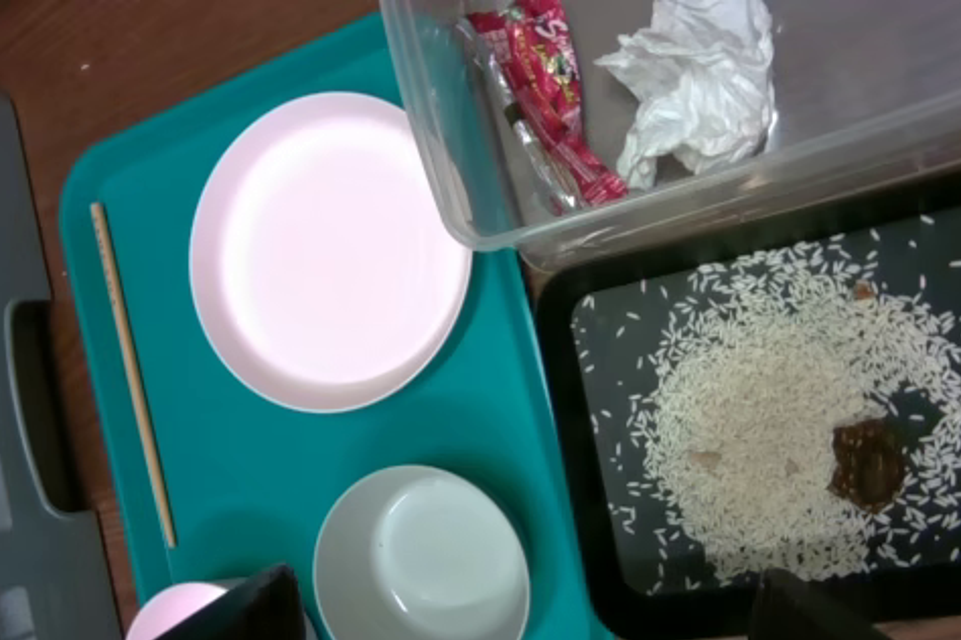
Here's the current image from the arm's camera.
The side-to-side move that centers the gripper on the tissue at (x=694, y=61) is 7.6 centimetres right.
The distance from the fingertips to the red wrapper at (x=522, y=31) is 32.8 centimetres.
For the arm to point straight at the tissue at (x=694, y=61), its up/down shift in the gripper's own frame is 7.2 centimetres up.
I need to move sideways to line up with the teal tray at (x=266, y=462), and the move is 16.5 centimetres left.
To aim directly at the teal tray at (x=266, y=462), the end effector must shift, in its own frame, down.
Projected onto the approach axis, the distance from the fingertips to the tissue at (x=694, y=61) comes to 25.5 centimetres.
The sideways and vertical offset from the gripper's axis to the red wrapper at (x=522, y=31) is 0.3 centimetres left and 8.6 centimetres up.
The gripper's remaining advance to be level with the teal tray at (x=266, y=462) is 27.9 centimetres.
